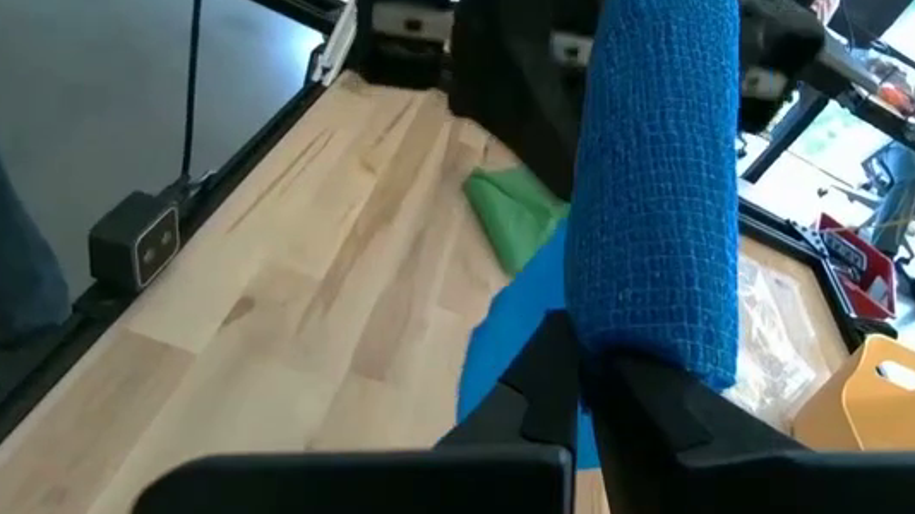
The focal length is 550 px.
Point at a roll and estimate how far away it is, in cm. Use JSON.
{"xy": [655, 153], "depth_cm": 9.8}
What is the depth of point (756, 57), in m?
0.226
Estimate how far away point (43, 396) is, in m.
0.294
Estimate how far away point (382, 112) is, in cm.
62.5
